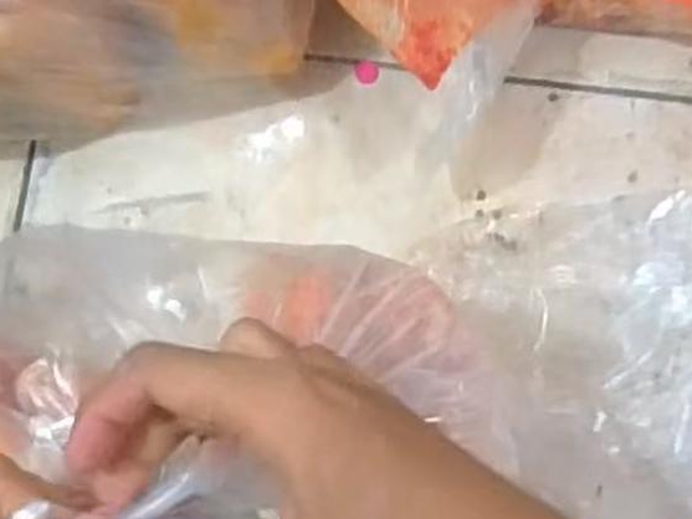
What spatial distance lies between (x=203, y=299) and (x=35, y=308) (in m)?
0.061

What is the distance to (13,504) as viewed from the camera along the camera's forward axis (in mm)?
292

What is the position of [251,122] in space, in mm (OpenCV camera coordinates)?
(-54, -79, 560)

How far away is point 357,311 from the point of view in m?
0.373

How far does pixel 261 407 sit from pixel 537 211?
0.332 m

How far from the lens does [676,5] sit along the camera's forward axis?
552 millimetres

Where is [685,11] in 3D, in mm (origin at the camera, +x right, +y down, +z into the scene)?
(189, -139, 556)

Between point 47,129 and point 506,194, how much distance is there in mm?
259

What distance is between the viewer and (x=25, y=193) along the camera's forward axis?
1.801 feet

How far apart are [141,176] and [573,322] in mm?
251

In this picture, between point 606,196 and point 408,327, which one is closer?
point 408,327

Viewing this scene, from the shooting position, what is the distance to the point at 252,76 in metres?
0.529

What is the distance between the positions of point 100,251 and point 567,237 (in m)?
0.296

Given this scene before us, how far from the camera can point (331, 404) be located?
262 mm

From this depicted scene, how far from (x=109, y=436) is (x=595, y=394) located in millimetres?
311

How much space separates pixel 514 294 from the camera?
537 mm

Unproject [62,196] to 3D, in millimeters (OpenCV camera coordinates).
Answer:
(-159, -35, 546)

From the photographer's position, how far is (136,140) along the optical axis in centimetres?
55.5

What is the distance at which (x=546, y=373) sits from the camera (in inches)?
20.87

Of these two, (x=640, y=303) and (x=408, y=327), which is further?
(x=640, y=303)
